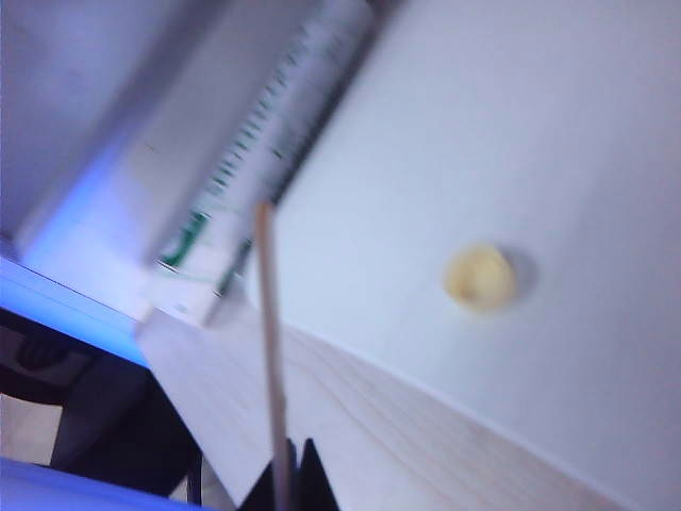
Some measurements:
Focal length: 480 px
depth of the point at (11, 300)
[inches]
19.8 inches.
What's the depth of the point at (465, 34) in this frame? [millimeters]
307 millimeters.
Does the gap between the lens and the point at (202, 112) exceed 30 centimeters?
Yep.
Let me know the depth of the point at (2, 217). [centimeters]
49.2 centimeters.
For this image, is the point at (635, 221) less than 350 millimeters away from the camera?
Yep.
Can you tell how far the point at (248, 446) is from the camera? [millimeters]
373 millimeters.
